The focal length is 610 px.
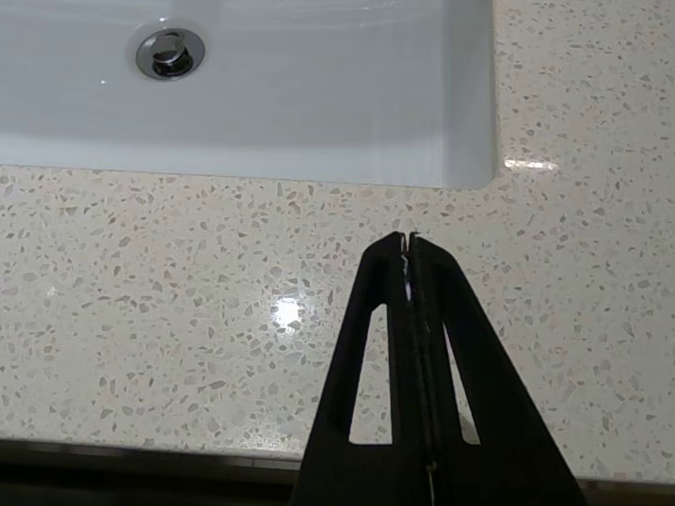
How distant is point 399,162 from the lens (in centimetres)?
41.5

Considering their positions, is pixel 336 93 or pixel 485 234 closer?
pixel 485 234

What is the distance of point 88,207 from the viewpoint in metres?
0.268

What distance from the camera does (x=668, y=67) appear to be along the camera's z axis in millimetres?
290

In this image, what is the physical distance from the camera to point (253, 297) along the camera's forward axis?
239mm

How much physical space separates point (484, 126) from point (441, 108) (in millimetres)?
131

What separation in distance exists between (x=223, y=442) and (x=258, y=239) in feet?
0.274

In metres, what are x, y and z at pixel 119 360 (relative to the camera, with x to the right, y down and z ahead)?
(-0.082, 0.041, 0.230)

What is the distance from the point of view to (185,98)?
477 millimetres

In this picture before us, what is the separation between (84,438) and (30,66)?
0.386m

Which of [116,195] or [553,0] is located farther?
[553,0]

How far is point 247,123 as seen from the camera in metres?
0.458

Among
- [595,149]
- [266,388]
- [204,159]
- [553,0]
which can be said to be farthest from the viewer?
[204,159]

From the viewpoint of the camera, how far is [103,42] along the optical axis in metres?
0.509

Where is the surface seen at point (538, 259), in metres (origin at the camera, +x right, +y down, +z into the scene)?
(0.080, 0.003, 0.239)

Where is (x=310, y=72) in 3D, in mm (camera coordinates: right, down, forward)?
(-21, -139, 475)

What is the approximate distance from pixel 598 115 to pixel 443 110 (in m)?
0.154

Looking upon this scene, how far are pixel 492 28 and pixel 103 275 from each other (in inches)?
8.53

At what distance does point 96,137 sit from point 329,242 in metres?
0.286

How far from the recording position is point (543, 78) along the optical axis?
11.44 inches

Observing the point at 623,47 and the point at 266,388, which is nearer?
the point at 266,388

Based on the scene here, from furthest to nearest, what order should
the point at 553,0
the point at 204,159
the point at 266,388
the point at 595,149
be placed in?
the point at 204,159 → the point at 553,0 → the point at 595,149 → the point at 266,388

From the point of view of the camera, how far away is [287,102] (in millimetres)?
464
